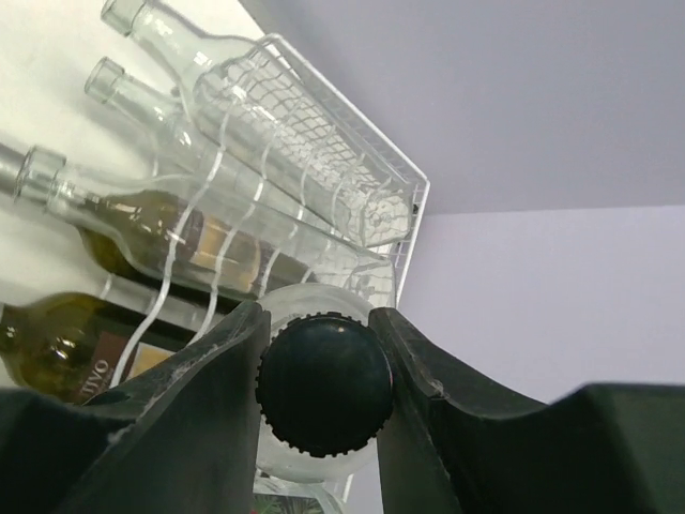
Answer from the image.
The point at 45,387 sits 278 mm from the camera.
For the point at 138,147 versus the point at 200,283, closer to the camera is the point at 200,283.
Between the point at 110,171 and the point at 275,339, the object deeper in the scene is the point at 110,171.
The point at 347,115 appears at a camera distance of 350 mm.
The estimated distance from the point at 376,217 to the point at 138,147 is 208 mm.
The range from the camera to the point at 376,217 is 383 mm.
